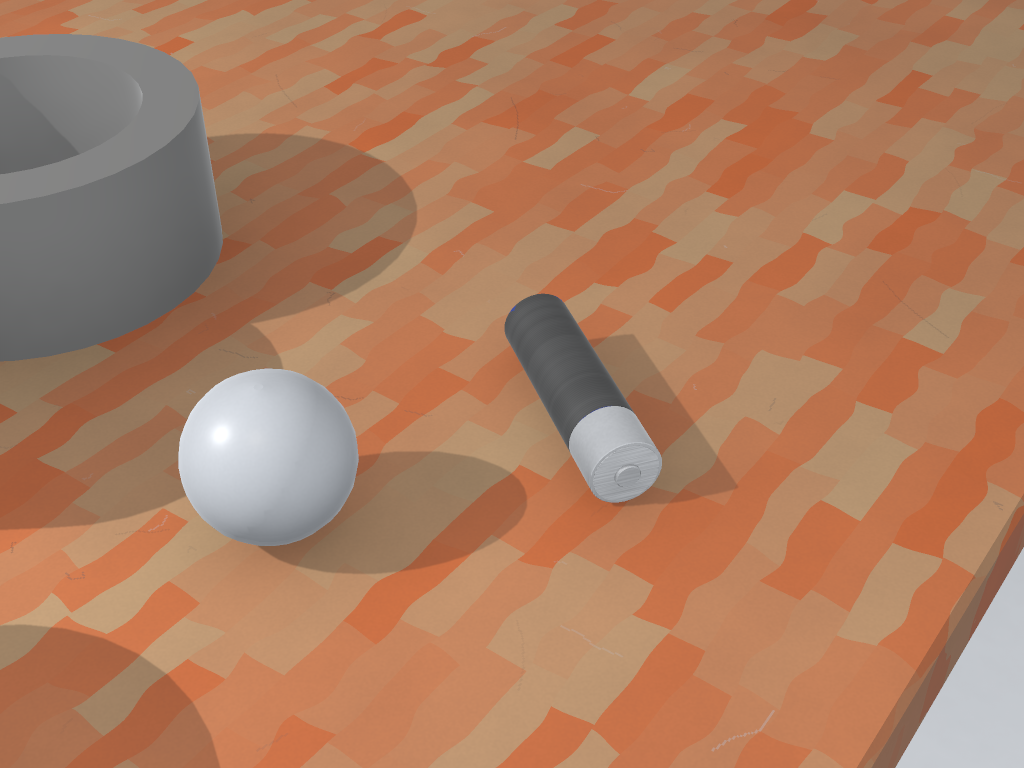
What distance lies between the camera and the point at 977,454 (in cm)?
32.4

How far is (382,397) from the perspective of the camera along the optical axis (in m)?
0.343

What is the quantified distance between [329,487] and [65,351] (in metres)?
0.117

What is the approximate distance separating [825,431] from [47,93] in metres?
0.258

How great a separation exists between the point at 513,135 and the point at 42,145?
0.157 meters

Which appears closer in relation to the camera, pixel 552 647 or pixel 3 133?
pixel 552 647

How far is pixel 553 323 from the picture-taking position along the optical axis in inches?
13.30

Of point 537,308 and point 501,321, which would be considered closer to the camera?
point 537,308

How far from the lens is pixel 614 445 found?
300 millimetres

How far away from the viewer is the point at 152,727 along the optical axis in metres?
0.261

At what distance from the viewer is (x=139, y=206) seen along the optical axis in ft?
1.153

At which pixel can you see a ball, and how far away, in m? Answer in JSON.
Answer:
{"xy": [268, 457], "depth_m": 0.275}

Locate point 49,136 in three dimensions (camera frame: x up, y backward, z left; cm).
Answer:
(7.9, -41.6, 14.7)

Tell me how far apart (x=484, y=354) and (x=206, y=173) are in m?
0.100

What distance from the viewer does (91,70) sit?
15.72 inches

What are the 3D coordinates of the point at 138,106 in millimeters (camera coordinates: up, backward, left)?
(83, -392, 112)

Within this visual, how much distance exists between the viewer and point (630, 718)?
26.2 centimetres

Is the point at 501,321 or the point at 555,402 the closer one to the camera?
the point at 555,402
